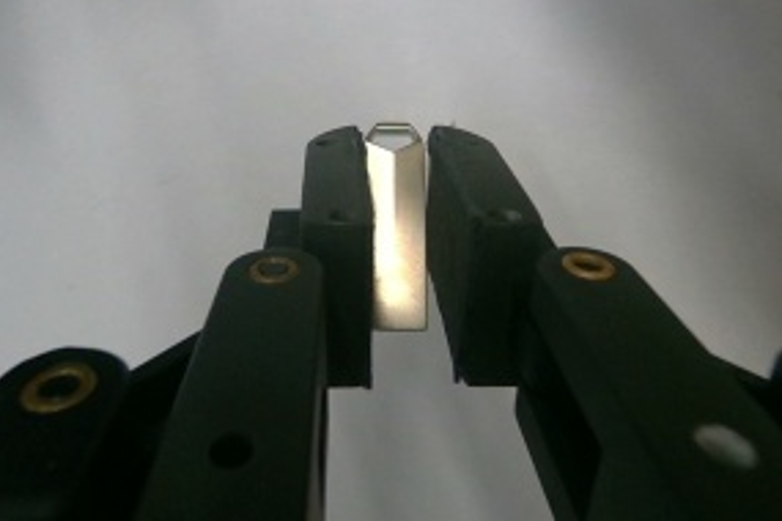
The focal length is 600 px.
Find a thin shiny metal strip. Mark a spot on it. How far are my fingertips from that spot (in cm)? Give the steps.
Where the fingertips would meet: pixel (400, 226), depth: about 11.2 cm
Thin shiny metal strip: pixel (401, 234), depth: about 9.5 cm
Ahead = object depth - fingertip depth = 9.5 - 11.2 = -1.7 cm
Right of the fingertips: about -0.1 cm
Down from the fingertips: about 0.0 cm
Distance = sqrt(ahead^2 + right^2 + down^2) = sqrt((-1.7)^2 + (-0.1)^2 + 0.0^2) = 1.7 cm
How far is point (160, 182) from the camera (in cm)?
16.6
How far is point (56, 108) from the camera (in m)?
0.182
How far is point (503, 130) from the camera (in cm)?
14.3
